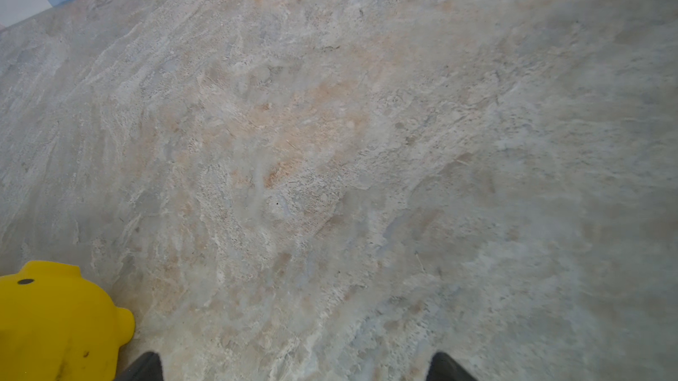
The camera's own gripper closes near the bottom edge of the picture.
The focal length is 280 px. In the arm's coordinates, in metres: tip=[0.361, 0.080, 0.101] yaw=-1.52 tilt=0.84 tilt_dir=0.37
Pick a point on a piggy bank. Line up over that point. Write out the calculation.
Piggy bank: at (15, 351)
Spot straight below the gripper: (347, 340)
Gap right in the picture ≈ -0.171 m
Gap up in the picture ≈ -0.006 m
Picture right, in the arm's axes = (cos(yaw), sin(yaw)) = (cos(-1.52), sin(-1.52)) = (0.051, -0.999)
Picture up, in the arm's axes = (-sin(yaw), cos(yaw)) = (0.999, 0.051)
Move = gap right * picture right + gap up * picture up = -0.171 * (0.051, -0.999) + (-0.006) * (0.999, 0.051) = (-0.015, 0.171) m
Target = tip + move = (0.361, 0.080) + (-0.015, 0.171) = (0.346, 0.251) m
Distance to move = sqrt((-0.015)^2 + 0.171^2) = 0.172 m
Lined up already (within 0.02 m)? 0.172 >= 0.02, so no
